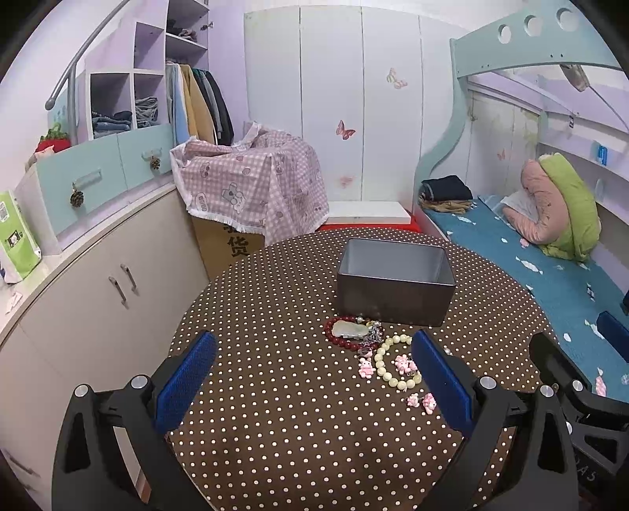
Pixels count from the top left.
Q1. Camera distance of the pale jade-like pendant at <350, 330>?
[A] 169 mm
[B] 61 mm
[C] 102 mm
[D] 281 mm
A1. D

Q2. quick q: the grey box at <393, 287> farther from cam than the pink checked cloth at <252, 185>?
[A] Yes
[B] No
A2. B

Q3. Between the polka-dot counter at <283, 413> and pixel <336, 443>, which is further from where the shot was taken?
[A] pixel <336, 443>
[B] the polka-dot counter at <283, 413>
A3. B

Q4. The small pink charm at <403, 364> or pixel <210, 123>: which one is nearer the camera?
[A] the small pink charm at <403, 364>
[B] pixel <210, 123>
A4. A

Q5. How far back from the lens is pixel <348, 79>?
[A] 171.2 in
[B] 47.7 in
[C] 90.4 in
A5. B

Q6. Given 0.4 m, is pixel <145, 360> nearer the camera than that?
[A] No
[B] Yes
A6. A

